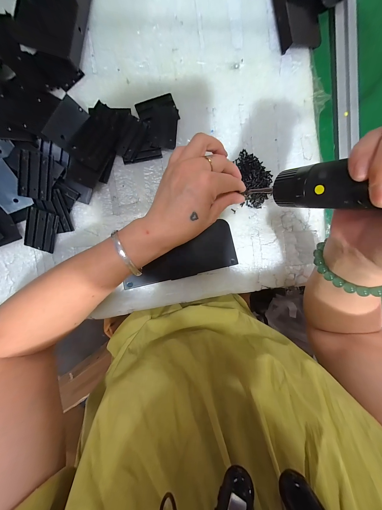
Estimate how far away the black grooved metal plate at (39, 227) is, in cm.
24.0
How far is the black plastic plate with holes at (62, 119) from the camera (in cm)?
22.4
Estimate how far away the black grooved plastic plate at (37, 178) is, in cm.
22.3
